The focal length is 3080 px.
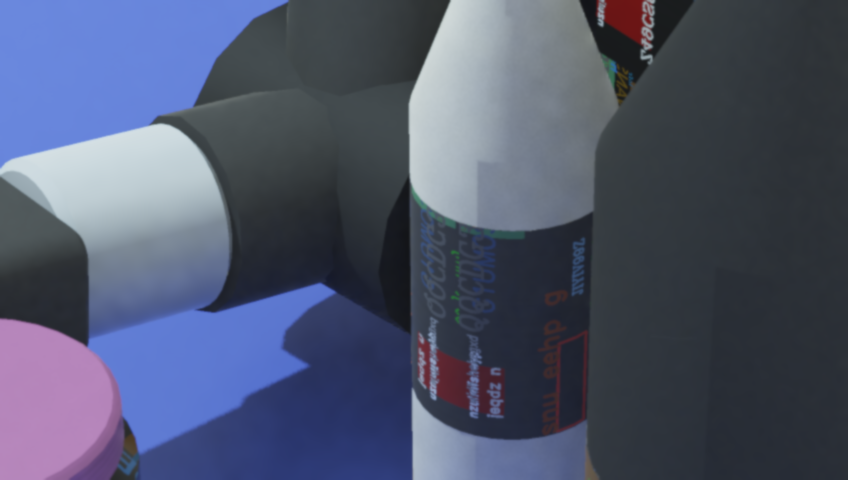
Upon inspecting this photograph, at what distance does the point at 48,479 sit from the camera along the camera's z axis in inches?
29.69

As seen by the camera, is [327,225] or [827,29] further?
[327,225]

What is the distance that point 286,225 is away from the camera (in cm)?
93.0

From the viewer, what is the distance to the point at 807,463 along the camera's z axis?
0.676 meters

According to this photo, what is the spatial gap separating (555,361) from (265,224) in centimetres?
9.8

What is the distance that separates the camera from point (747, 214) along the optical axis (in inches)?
25.55

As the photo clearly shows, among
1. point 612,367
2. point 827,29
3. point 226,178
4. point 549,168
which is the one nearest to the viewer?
point 827,29

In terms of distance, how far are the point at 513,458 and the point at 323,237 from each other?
0.090 m

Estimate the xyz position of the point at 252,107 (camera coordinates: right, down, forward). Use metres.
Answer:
(-0.052, -0.041, 0.943)

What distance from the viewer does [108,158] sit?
911mm

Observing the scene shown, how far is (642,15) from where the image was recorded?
36.59 inches

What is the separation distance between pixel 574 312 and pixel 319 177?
0.310 feet

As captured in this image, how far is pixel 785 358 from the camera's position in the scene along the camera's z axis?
66.0 cm

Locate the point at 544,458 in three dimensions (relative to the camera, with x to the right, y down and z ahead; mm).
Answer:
(36, 65, 921)

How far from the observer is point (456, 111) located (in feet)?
2.826

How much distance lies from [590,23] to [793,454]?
1.367 feet

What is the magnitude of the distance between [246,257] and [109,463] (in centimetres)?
16.2

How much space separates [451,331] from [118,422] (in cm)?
15.2

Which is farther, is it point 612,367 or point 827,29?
point 612,367

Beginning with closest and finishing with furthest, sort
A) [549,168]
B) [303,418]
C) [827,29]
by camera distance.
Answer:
[827,29] < [549,168] < [303,418]

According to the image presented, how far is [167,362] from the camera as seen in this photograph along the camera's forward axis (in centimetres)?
101.5

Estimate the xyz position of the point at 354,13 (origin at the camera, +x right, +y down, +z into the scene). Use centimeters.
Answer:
(-2.1, -6.9, 94.5)
